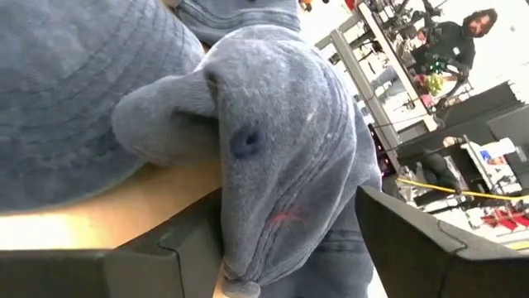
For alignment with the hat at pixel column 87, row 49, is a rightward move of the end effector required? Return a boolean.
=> false
